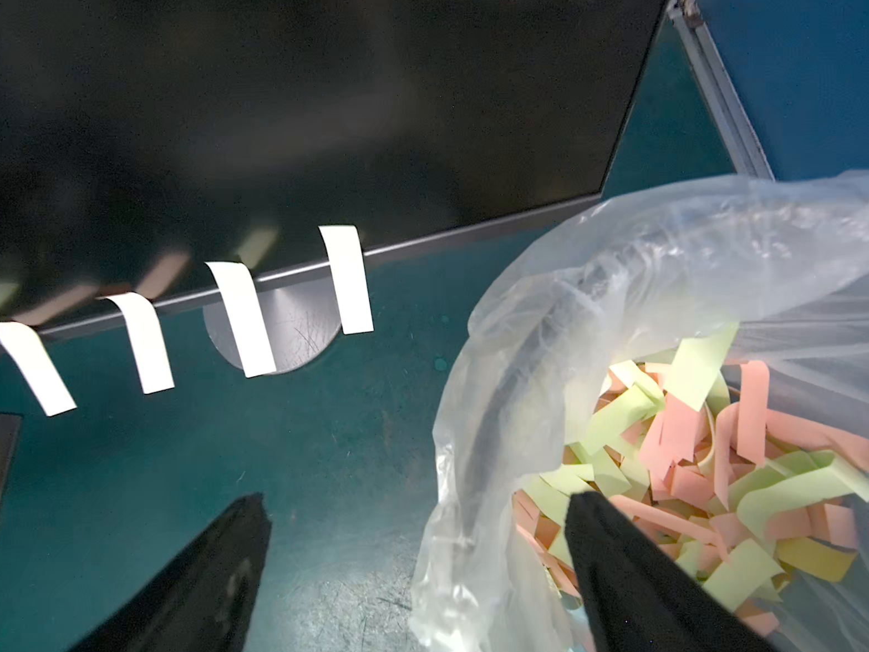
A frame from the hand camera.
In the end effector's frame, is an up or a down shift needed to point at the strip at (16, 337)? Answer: In the gripper frame, pointing straight at the strip at (16, 337) requires the gripper to move down.
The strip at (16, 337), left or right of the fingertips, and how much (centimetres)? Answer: It comes to 27.7 cm to the left.
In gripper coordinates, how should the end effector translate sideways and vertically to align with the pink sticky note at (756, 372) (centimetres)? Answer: Move 22.6 cm to the right and 5.5 cm down.
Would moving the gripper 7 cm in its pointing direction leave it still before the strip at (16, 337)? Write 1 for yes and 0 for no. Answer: 1
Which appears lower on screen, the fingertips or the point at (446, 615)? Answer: The point at (446, 615) is lower in the picture.
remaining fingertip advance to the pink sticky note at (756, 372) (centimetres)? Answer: Looks like 14.1 cm.
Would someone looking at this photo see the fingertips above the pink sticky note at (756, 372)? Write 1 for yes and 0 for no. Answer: 0.
